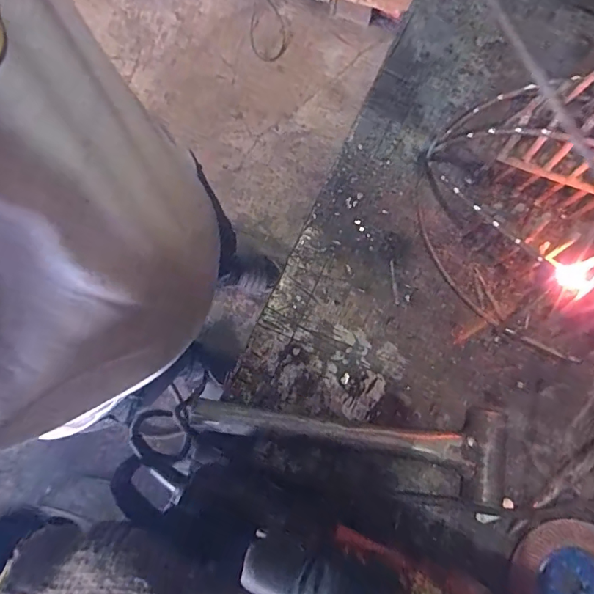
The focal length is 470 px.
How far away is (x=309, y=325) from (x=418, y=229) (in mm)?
131

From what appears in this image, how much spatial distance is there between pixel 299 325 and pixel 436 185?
0.18 m

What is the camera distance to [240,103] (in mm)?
1435

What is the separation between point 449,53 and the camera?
1.458 feet

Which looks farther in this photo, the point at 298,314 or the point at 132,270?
the point at 298,314

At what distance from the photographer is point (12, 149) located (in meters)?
0.21

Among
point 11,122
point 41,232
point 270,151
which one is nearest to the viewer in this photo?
point 11,122

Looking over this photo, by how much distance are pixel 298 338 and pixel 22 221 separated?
9.12 inches

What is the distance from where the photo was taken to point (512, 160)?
1.243 ft

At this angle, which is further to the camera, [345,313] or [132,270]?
[345,313]

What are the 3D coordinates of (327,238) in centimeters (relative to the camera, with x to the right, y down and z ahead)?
(2.7, -5.1, 41.1)

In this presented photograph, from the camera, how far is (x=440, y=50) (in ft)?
1.46

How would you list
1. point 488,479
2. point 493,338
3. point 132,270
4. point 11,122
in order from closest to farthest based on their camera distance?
point 11,122 → point 132,270 → point 488,479 → point 493,338

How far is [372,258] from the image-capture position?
41.1 cm

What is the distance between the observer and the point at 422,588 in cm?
17.2

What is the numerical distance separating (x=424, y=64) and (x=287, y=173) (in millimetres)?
982

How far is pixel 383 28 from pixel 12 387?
1630mm

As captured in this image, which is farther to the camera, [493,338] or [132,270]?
[493,338]

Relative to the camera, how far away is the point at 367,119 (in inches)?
17.03

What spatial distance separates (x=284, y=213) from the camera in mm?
1363

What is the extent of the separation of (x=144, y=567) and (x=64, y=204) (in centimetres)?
17.3

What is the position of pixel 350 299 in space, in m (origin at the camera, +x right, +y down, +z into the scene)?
(0.046, 0.002, 0.406)

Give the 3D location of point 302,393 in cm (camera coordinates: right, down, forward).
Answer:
(0.5, 8.0, 38.9)
